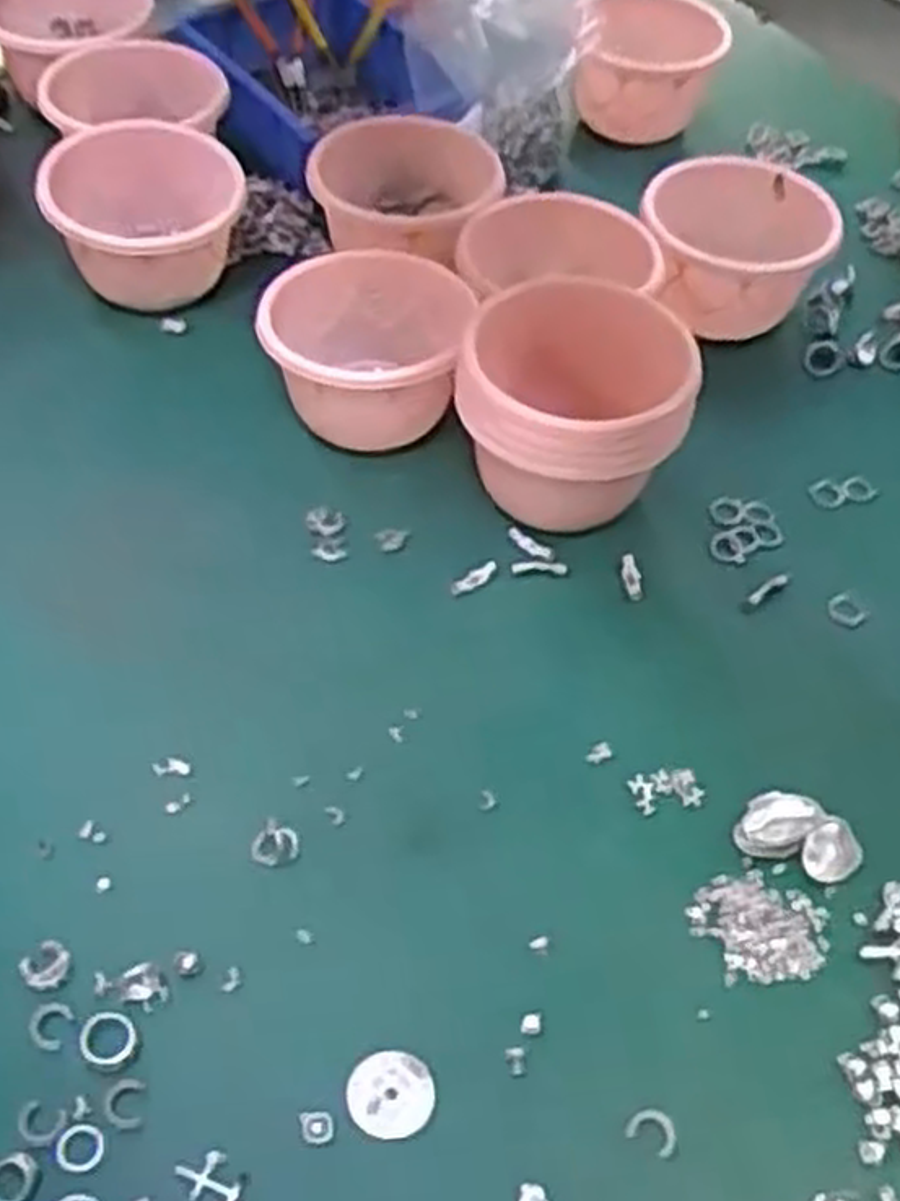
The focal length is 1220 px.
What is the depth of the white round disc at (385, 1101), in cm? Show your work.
Edge pixels: (390, 1049), (390, 1142)
True size ≈ 4.6 cm
Size in the image = 1142 - 1049 = 93 px
Distance = focal length × true size / size in the image = 1220 × 4.6 / 93 = 60.3 cm
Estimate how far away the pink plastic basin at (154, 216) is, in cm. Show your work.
Edge pixels: (35, 199), (246, 199)
True size ≈ 16.2 cm
Size in the image = 246 - 35 = 211 px
Distance = focal length × true size / size in the image = 1220 × 16.2 / 211 = 93.7 cm
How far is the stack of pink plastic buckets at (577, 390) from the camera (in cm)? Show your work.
Edge pixels: (574, 277), (574, 534)
True size ≈ 17.3 cm
Size in the image = 534 - 277 = 257 px
Distance = focal length × true size / size in the image = 1220 × 17.3 / 257 = 82.1 cm
